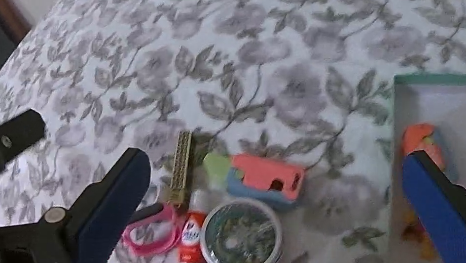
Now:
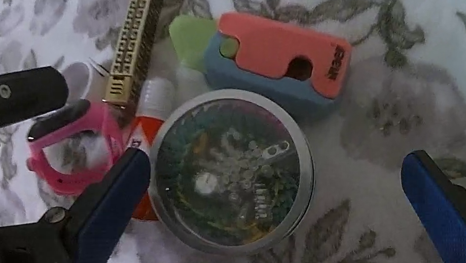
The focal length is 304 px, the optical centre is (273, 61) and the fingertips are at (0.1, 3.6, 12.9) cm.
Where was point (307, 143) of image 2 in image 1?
[280, 223]
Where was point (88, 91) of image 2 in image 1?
[158, 197]
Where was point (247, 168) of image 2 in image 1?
[251, 235]
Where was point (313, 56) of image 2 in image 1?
[284, 178]
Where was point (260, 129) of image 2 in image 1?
[257, 216]
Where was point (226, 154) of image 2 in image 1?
[241, 229]
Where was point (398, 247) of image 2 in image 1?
out of view
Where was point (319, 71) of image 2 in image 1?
[286, 186]
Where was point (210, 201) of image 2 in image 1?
[233, 252]
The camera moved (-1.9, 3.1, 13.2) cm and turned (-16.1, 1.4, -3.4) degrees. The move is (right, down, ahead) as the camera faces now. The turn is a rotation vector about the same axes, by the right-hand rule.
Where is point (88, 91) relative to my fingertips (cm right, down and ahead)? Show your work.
Same point in image 1: (158, 197)
Lens distortion: large, but it has little effect on this depth
Corrected for the turn = (158, 197) rotated by (16.1, -1.4, 3.4) degrees = (154, 98)
Disparity in x = 154 - 88 = 66 px
Pixels from centre = 154 - 273 = -119 px
Depth = (focal length · move right - pixels from centre · move ahead) / disparity = (304 · (-1.9) - (-119) · 13.2) / 66 = (-577.6 - (-1570.8)) / 66 = 993.2 / 66 = 15.0 cm
Right of the camera ≈ -10.6 cm
Down from the camera ≈ 1.7 cm
From the fingertips = (right, down, depth) - fingertips = (-10.6, 1.7, 15.0) - (0.1, 3.6, 12.9) = (-10.7, -1.9, 2.1) cm
If I closed now, would that point be between the fingertips? no
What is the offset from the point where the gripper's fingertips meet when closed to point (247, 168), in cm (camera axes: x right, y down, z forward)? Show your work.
Same point in image 1: (251, 235)
Lens distortion: too large to triangulate
Depth by eye ≈ 11.7 cm
Right of the camera ≈ -1.0 cm
Down from the camera ≈ 4.3 cm
From the fingertips = (right, down, depth) - fingertips = (-1.0, 4.3, 11.7) - (0.1, 3.6, 12.9) = (-1.1, 0.7, -1.2) cm
If I closed now, would that point be between the fingertips? yes
